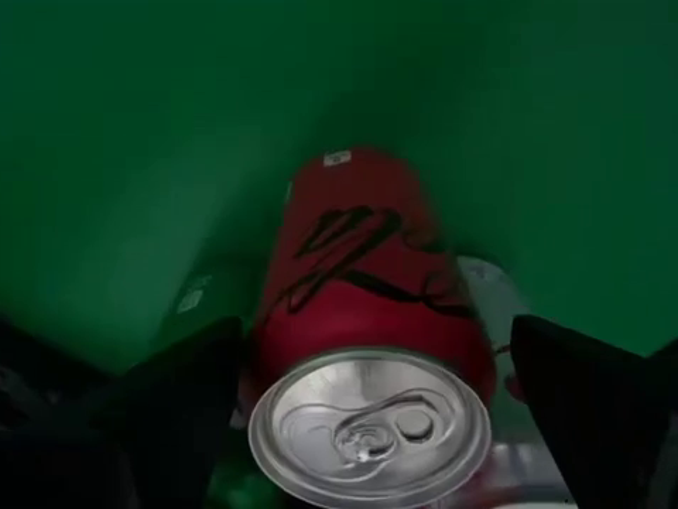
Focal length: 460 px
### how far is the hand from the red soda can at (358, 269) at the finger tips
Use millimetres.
About 18 millimetres

